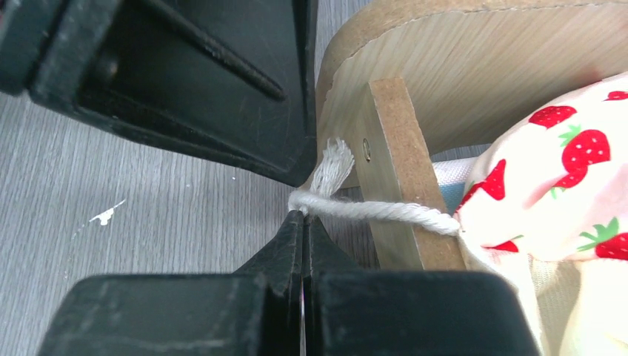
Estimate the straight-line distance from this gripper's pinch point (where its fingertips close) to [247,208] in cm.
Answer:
7.5

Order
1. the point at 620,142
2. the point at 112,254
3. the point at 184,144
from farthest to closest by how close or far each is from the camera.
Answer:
the point at 112,254 → the point at 620,142 → the point at 184,144

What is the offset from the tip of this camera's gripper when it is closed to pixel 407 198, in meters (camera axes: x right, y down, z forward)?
(0.031, -0.013, -0.056)

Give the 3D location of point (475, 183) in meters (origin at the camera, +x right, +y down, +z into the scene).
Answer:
(0.049, 0.000, 0.095)

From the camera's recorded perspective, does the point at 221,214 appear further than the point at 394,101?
Yes

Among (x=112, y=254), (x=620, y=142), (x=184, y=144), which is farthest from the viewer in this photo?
(x=112, y=254)

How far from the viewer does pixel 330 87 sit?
0.105m

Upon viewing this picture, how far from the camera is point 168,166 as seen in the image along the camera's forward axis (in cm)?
21.7

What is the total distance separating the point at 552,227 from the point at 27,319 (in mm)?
251

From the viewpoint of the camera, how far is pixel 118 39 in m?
0.062

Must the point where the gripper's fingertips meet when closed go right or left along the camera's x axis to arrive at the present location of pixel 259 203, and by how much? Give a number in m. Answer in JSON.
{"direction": "left", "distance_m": 0.031}

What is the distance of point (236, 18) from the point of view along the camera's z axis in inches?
2.95

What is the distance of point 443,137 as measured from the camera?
16.1 cm

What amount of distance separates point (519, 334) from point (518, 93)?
0.427 ft

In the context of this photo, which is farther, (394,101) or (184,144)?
(394,101)

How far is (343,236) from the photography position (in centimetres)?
21.3

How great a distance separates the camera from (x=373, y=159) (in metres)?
0.111

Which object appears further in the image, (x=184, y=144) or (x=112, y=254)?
(x=112, y=254)

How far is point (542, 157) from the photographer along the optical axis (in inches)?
3.77

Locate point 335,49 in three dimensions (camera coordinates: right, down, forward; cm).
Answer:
(0.8, -4.0, 9.7)

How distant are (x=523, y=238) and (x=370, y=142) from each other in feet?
0.176

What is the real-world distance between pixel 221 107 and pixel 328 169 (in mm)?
67

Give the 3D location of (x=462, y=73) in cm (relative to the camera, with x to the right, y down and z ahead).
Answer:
(5.4, -3.8, 11.2)

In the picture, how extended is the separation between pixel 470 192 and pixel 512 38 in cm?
5.2

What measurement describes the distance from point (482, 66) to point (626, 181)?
0.054m

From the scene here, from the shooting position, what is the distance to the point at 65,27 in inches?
1.87

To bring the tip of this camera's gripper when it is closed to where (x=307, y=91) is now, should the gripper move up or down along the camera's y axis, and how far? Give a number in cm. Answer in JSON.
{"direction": "up", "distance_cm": 4.6}
